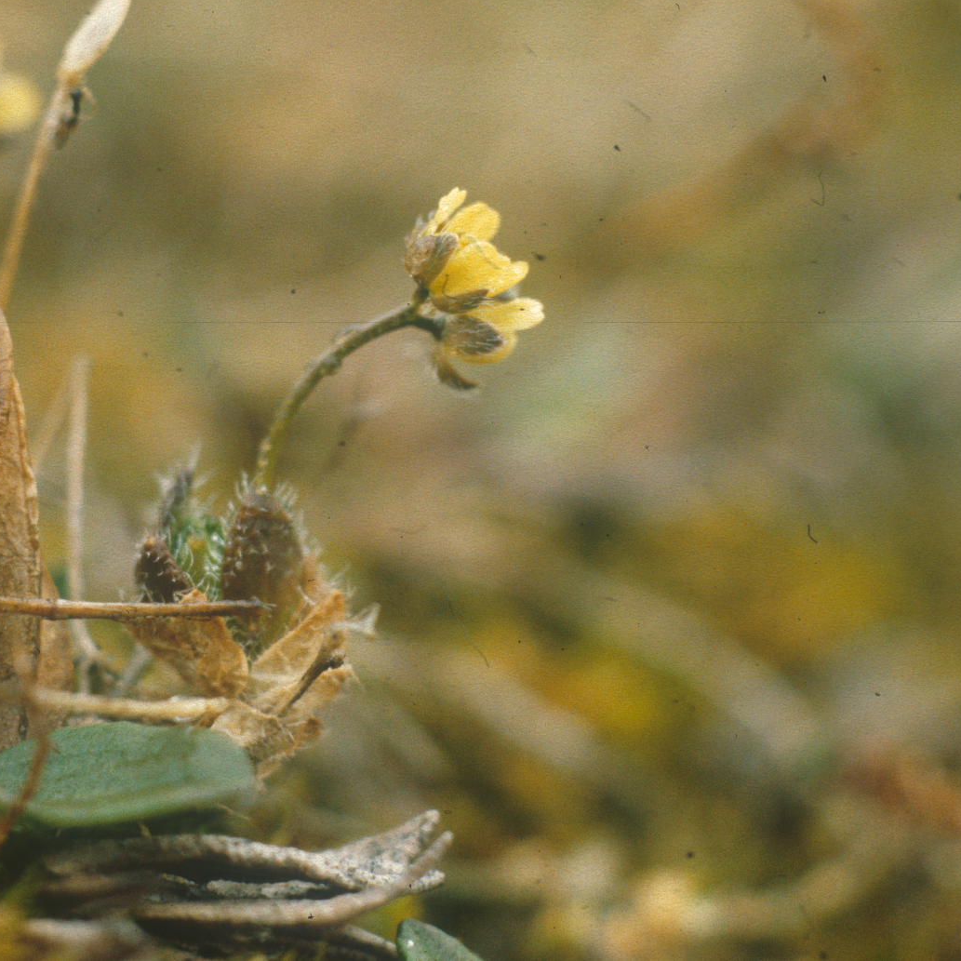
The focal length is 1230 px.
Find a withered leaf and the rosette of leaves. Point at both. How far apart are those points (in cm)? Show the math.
Withered leaf: at (6, 569), depth: about 5.5 cm
Rosette of leaves: at (256, 646), depth: about 5.9 cm
Offset in the image plane: about 1.1 cm
Depth offset = 5.9 - 5.5 = 0.4 cm
Total distance = sqrt(offset in the image plane^2 + depth offset^2) = sqrt(1.1^2 + 0.4^2) = 1.2 cm
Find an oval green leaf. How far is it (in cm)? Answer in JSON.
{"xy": [122, 773], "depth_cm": 4.9}
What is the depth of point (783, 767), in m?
0.088
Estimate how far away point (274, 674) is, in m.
0.057
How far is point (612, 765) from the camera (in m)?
0.088
